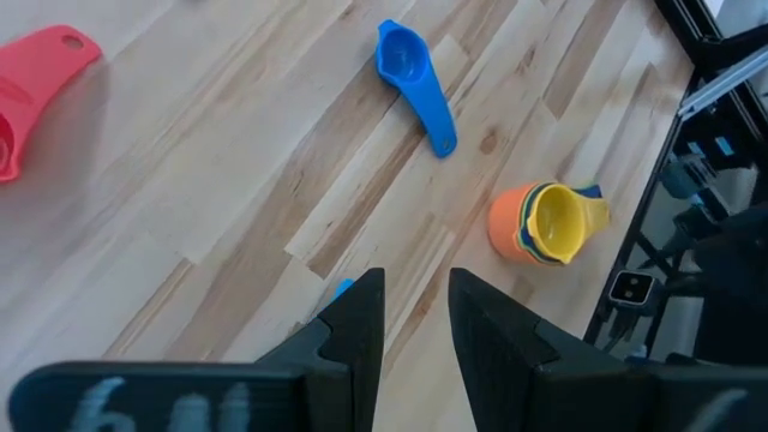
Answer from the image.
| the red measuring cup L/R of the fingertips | Left. |
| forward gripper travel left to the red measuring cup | 163 millimeters. |
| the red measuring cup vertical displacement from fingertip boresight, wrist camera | Up 67 millimeters. |
